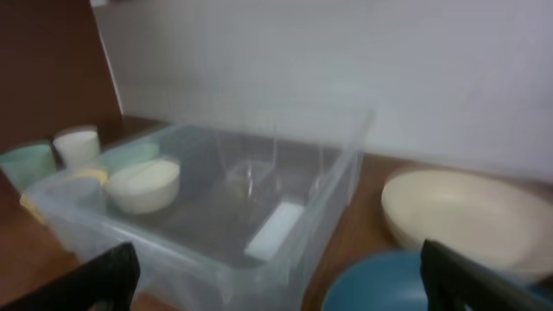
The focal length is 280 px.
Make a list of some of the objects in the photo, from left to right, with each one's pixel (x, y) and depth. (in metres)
1. green cup: [27, 165]; 0.476 m
2. white cup: [77, 147]; 0.542 m
3. white bowl: [148, 187]; 0.382 m
4. clear plastic container: [263, 192]; 0.470 m
5. white rectangular block: [266, 243]; 0.362 m
6. blue bowl: [390, 281]; 0.272 m
7. white bowl: [504, 227]; 0.361 m

